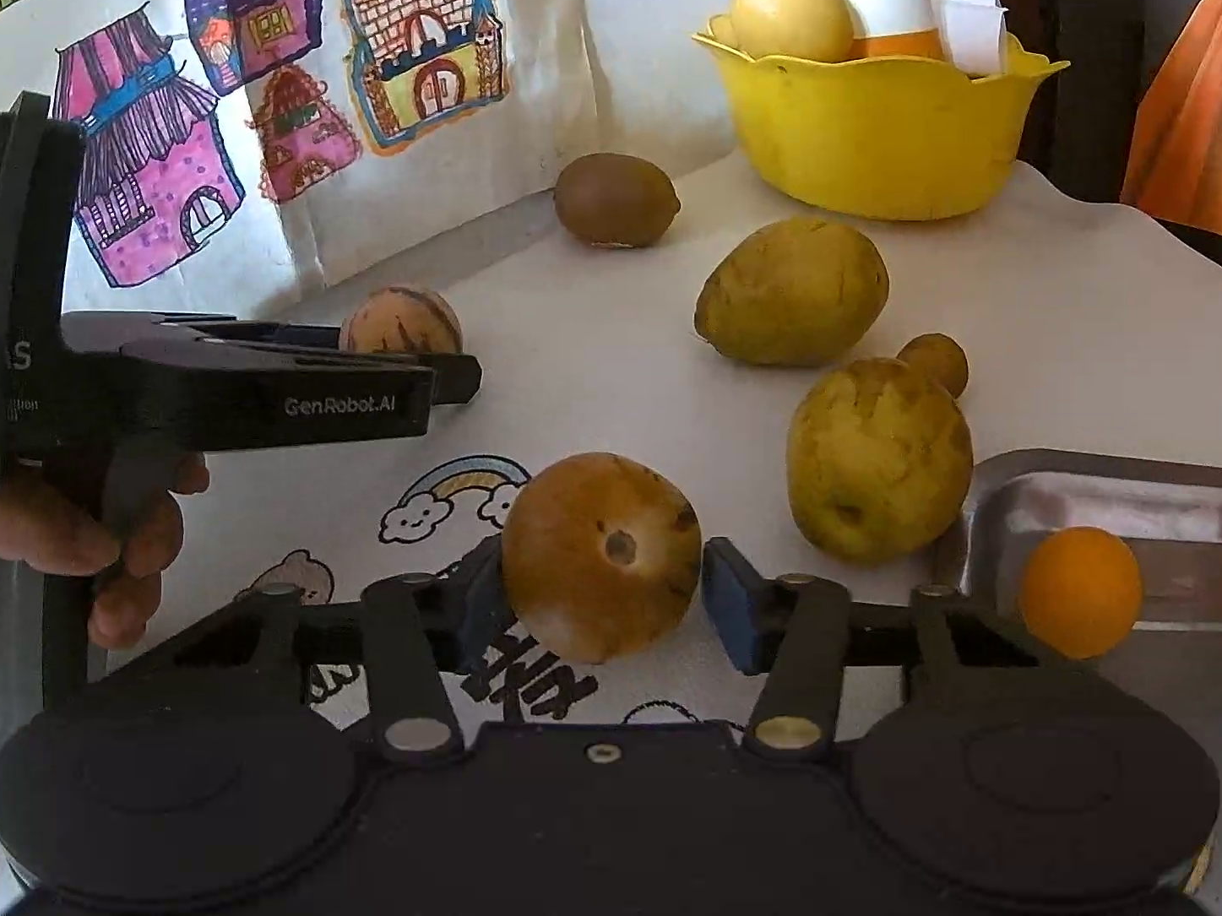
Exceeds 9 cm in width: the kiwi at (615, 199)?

No

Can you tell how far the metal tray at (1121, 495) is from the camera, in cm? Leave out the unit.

14.4

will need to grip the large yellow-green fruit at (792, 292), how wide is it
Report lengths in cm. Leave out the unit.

5.5

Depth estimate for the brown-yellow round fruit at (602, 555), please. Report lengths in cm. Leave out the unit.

12.1

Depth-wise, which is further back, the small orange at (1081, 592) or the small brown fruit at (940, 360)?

small brown fruit

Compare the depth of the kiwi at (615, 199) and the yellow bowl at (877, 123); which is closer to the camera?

yellow bowl

